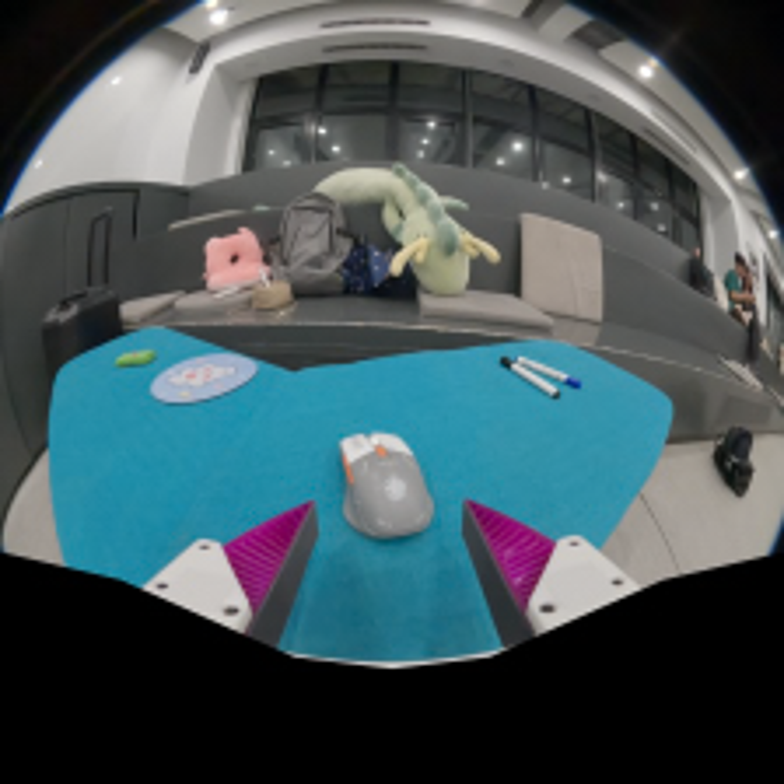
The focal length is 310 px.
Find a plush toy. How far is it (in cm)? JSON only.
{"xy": [411, 211], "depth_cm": 103.3}
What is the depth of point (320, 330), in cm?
80.4
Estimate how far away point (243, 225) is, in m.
1.172
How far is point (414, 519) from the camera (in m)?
0.212
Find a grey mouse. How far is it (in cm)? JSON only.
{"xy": [386, 495], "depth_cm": 21.5}
